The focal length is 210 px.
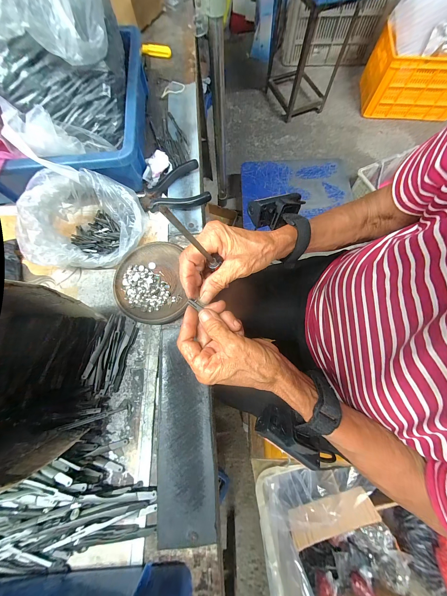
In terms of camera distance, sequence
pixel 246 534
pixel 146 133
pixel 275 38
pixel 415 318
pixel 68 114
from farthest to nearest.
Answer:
pixel 275 38
pixel 246 534
pixel 146 133
pixel 68 114
pixel 415 318

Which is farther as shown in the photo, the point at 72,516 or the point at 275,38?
the point at 275,38

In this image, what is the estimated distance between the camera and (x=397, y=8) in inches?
39.07

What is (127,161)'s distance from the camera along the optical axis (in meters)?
0.276

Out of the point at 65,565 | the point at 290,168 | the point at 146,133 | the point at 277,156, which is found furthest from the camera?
the point at 277,156

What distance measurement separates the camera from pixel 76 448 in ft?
0.763

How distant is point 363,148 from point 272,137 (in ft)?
1.702

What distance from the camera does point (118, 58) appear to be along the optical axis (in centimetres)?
30.1

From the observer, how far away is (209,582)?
8.03 inches

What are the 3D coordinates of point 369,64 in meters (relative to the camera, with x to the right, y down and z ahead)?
(0.818, -1.303, 1.173)

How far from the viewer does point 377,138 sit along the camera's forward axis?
1.207 m

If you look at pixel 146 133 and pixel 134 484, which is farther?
pixel 146 133

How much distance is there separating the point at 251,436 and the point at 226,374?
31.3 cm

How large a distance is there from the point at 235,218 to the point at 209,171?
1.043ft

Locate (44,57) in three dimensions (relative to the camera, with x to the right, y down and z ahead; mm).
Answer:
(-213, -286, 249)

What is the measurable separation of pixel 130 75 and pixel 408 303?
47.0cm

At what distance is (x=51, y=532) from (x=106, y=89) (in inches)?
20.31

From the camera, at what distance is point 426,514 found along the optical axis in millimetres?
192

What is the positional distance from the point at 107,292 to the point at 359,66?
206.2 cm

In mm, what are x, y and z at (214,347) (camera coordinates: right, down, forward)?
(-10, 52, 224)

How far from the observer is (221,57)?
529 mm

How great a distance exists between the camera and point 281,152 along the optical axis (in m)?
1.192

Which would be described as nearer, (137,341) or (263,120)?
(137,341)
